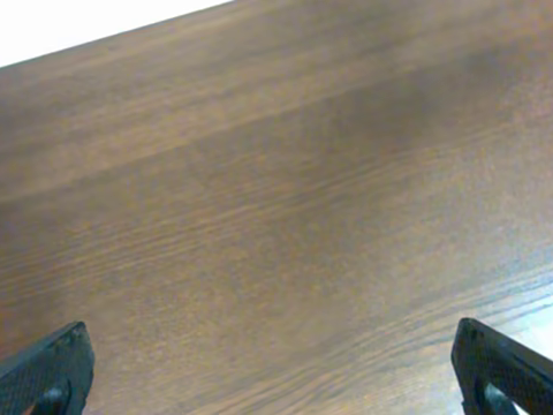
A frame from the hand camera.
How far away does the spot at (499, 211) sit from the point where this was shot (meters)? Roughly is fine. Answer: 0.38 meters
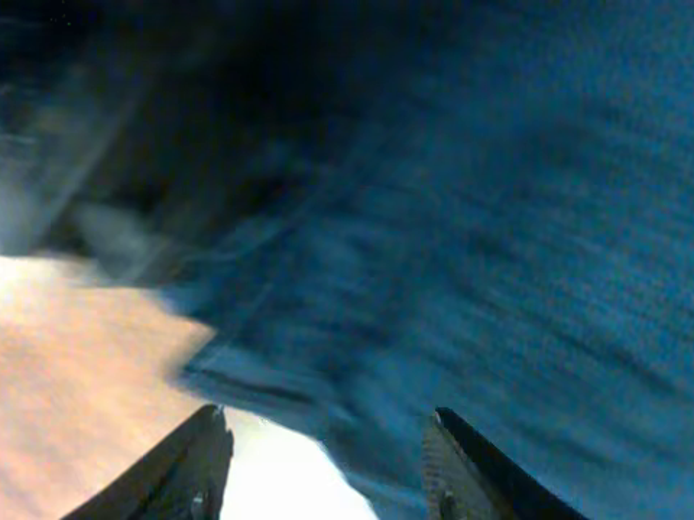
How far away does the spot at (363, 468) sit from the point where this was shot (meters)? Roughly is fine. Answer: 0.21 meters
